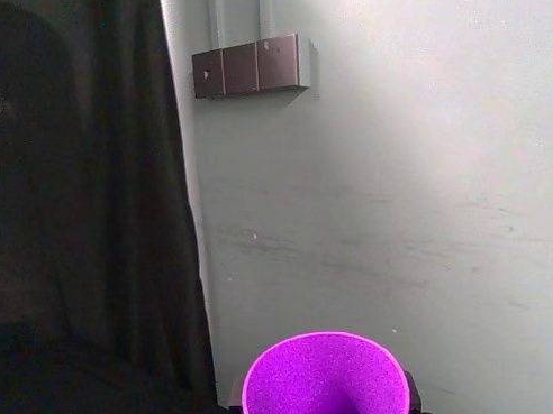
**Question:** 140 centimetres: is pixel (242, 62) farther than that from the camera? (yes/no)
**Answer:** no

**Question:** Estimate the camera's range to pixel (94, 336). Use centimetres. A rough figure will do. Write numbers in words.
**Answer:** ninety-one centimetres

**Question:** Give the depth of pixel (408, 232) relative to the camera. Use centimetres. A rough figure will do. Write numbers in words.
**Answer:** seventy-two centimetres

